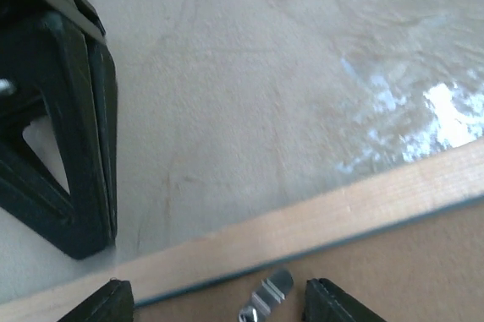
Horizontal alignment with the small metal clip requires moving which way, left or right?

It's right for the small metal clip.

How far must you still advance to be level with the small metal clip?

0.6 cm from the fingertips.

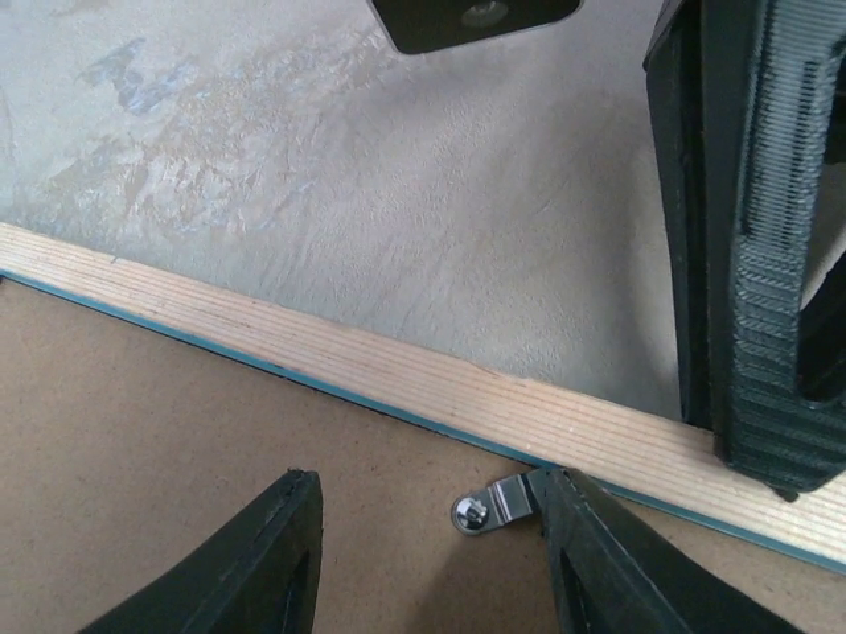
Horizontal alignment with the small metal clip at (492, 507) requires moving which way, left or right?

It's right for the small metal clip at (492, 507).

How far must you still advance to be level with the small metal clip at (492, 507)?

0.6 cm from the fingertips.

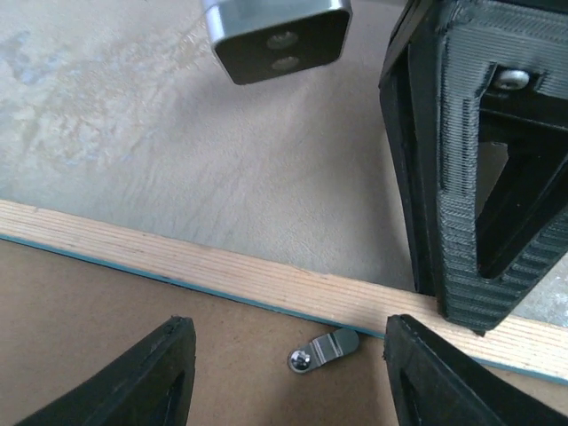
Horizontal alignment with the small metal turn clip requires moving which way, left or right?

It's right for the small metal turn clip.

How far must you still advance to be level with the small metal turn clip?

1.0 cm from the fingertips.

